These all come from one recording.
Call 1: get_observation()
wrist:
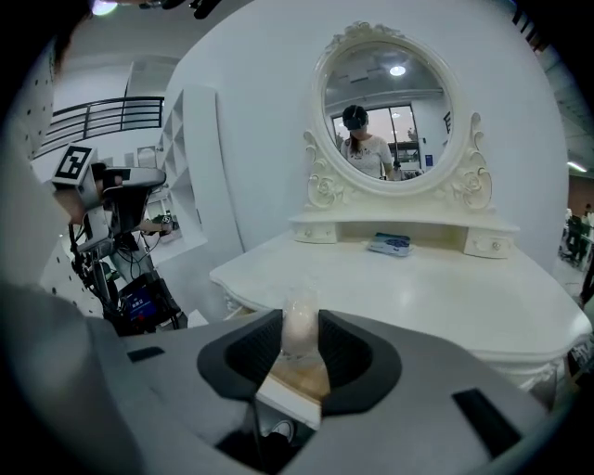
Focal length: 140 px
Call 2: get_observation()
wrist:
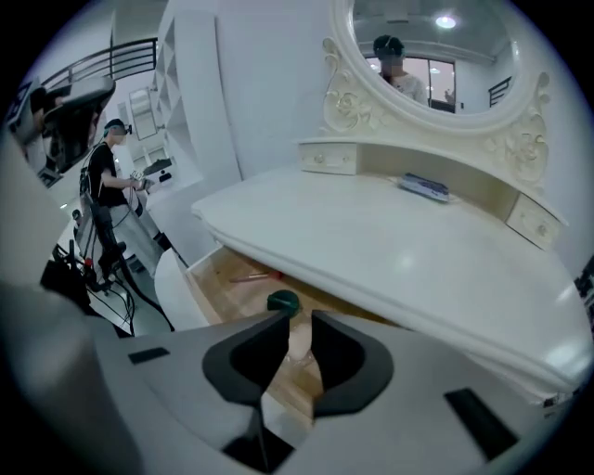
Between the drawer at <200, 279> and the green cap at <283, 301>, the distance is 0.164 metres.
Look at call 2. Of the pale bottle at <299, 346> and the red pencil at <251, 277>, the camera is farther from the red pencil.
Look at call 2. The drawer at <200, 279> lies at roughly 0.228 metres from the camera.
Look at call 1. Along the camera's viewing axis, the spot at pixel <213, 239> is 0.866 metres out.
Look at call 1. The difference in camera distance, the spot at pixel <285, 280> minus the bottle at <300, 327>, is 0.209 metres.
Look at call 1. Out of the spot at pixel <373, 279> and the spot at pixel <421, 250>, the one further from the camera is the spot at pixel <421, 250>.
